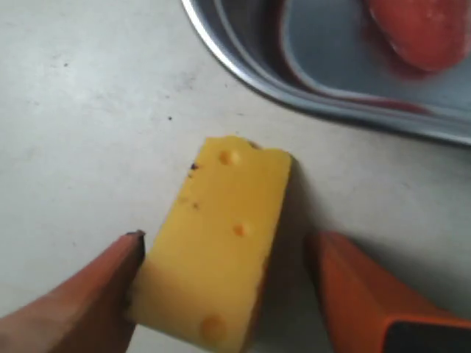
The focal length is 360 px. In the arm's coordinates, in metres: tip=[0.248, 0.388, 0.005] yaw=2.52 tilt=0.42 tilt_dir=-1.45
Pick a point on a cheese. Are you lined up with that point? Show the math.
Cheese: at (195, 290)
Going straight down, the gripper lands at: (232, 256)
Offset right in the picture ≈ -0.002 m
Offset up in the picture ≈ 0.000 m
Picture right, in the arm's axes = (cos(yaw), sin(yaw)) = (cos(2.52), sin(2.52)) = (-0.813, 0.582)
Picture up, in the arm's axes = (-sin(yaw), cos(yaw)) = (-0.582, -0.813)
Move = offset right * picture right + offset up * picture up = -0.002 * (-0.813, 0.582) + 0.000 * (-0.582, -0.813) = (0.002, -0.001) m
New position = tip + move = (0.248, 0.388) + (0.002, -0.001) = (0.250, 0.387) m
Length of the move = sqrt(0.002^2 + (-0.001)^2) = 0.002 m
Lined up (within 0.02 m)? 0.002 < 0.02, so yes
